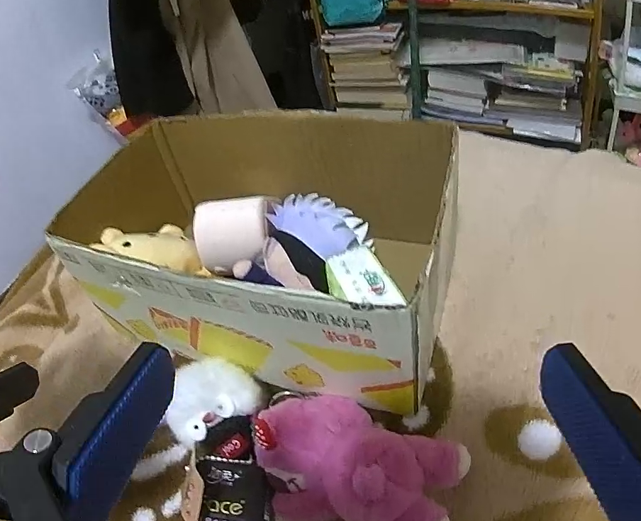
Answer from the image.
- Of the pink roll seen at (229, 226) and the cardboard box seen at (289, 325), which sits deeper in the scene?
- The pink roll
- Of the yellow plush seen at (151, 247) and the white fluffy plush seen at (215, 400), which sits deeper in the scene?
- The yellow plush
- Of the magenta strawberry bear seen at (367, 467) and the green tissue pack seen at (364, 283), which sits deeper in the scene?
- The green tissue pack
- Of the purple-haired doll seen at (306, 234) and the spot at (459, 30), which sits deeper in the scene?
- The spot at (459, 30)
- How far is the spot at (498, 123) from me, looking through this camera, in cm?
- 99.5 centimetres
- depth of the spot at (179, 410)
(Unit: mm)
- 240 millimetres
